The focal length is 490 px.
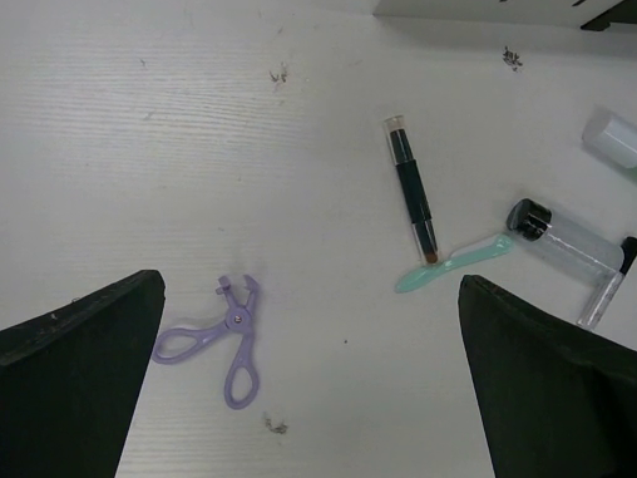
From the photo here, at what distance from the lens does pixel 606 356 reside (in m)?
0.08

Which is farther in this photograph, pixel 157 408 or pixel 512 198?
pixel 512 198

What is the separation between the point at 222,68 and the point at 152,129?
0.234ft

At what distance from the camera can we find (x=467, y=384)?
39.9cm

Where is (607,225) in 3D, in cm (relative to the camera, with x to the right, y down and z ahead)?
(25.1, -1.2, 41.7)

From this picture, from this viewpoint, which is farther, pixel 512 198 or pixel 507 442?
pixel 512 198

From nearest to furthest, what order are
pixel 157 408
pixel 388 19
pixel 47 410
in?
pixel 47 410 < pixel 157 408 < pixel 388 19

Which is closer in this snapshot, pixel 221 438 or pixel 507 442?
pixel 507 442

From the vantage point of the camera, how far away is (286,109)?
0.38m

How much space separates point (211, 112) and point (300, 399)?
0.23 meters

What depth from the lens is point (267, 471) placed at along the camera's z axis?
1.240 feet

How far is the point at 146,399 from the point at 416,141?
0.29 metres

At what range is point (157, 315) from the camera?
148mm

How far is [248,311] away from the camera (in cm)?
37.2

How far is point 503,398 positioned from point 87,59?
370 millimetres

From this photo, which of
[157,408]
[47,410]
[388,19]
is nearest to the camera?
[47,410]

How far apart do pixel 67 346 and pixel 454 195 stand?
0.35 meters

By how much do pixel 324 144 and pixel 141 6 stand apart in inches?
6.82

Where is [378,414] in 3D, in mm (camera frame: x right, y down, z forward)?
(47, 139, 389)

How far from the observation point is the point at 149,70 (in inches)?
14.44

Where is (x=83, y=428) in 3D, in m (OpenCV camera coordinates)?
(-0.050, 0.040, 0.105)

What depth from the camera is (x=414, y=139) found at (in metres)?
0.40

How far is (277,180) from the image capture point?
0.38 metres
